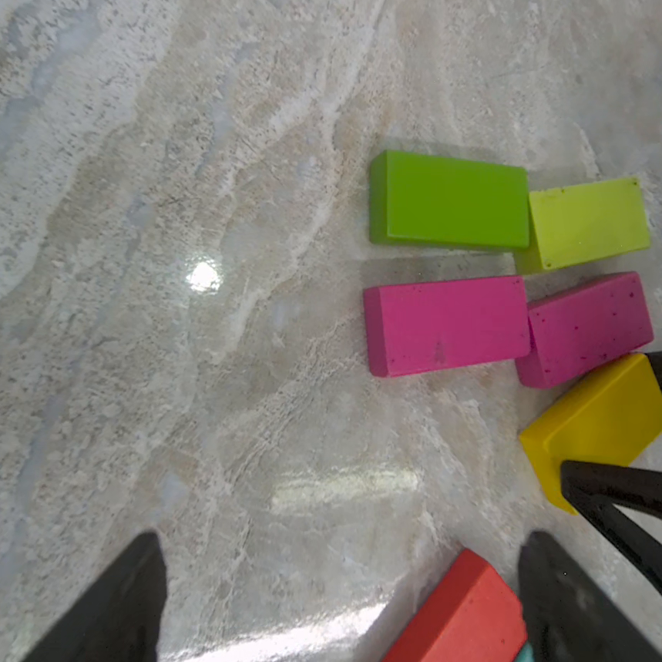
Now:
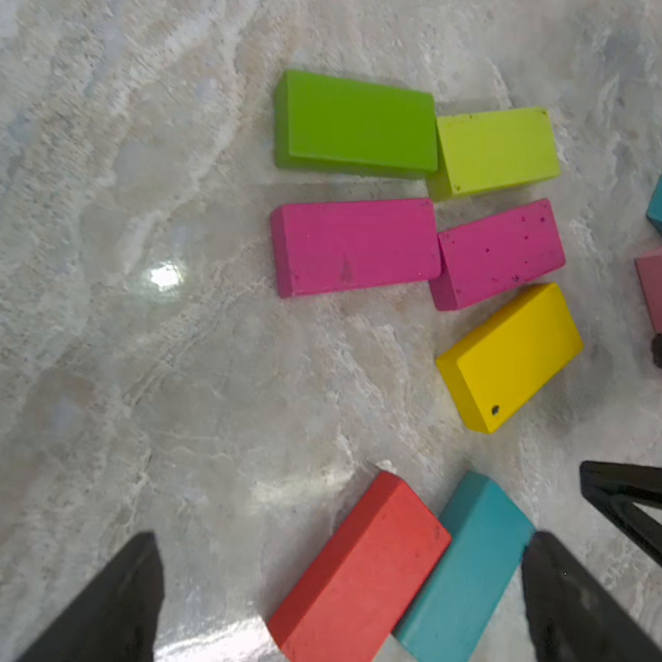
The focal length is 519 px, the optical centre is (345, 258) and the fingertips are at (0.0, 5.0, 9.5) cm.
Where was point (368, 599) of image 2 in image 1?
out of view
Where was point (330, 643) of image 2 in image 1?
out of view
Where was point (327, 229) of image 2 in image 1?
[420, 308]
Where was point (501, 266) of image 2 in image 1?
[589, 343]
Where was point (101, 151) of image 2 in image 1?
[209, 232]
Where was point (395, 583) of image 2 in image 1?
out of view
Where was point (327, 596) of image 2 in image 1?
out of view
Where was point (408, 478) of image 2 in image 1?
[489, 556]
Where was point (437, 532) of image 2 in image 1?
[521, 617]
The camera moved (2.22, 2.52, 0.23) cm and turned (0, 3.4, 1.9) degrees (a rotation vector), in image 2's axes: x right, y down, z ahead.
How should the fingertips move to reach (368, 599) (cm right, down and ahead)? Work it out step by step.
Same point in image 1: out of view, so can't triangulate
Depth by eye ≈ 16.8 cm
Right of the camera ≈ 0.8 cm
Down from the camera ≈ 10.4 cm
From the fingertips = (right, down, depth) − fingertips = (0.8, 10.4, 16.8) − (0.0, 5.0, 9.5) = (0.8, 5.4, 7.3) cm
Is that point where the fingertips would close? no
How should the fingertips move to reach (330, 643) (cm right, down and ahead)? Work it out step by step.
Same point in image 1: out of view, so can't triangulate
Depth by eye ≈ 16.2 cm
Right of the camera ≈ -0.5 cm
Down from the camera ≈ 11.3 cm
From the fingertips = (right, down, depth) − fingertips = (-0.5, 11.3, 16.2) − (0.0, 5.0, 9.5) = (-0.5, 6.3, 6.7) cm
Is that point where the fingertips would close? no
